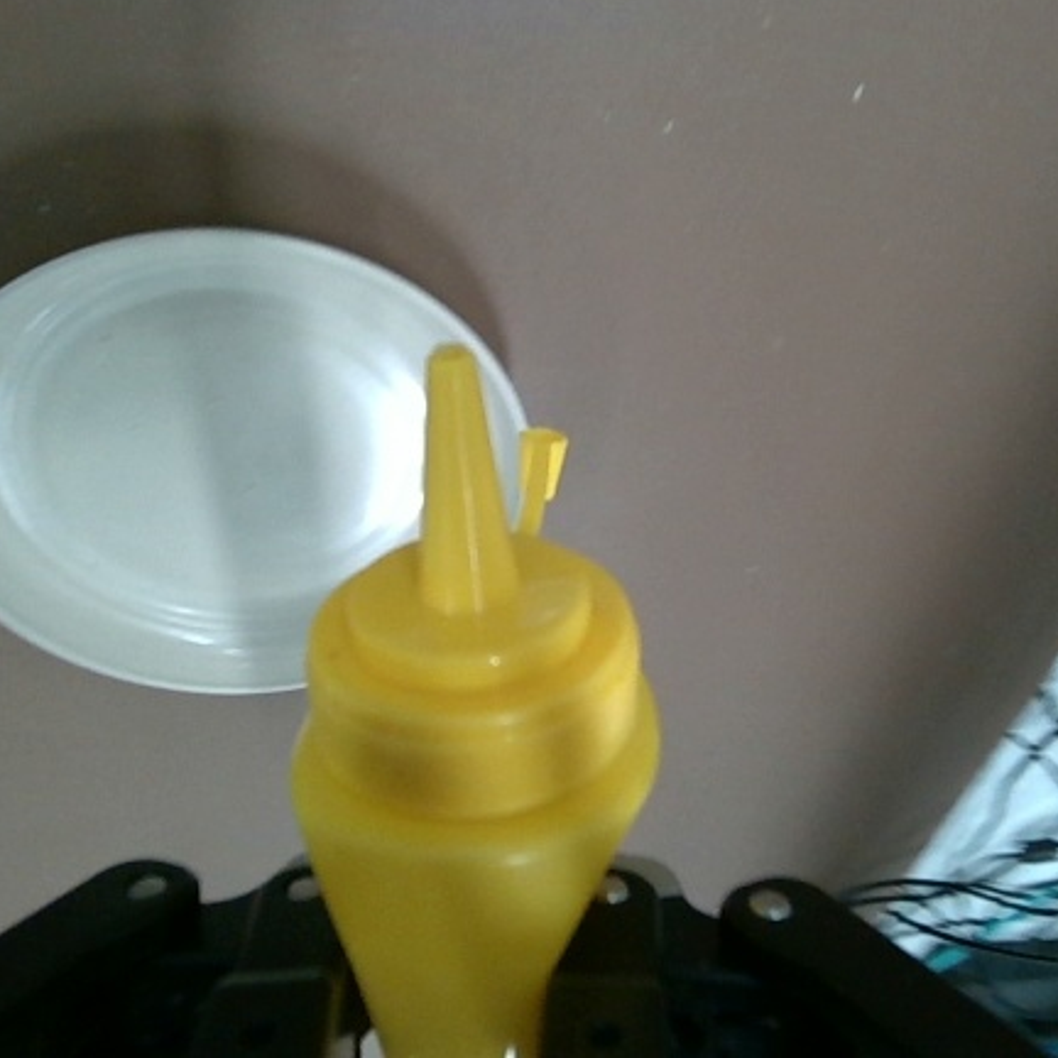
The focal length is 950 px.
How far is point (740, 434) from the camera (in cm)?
38.5
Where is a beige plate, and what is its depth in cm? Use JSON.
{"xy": [101, 473], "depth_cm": 33.1}
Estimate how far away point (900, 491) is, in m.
0.423
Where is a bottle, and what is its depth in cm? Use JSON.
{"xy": [476, 716], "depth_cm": 9.6}
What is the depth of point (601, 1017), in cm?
8.8
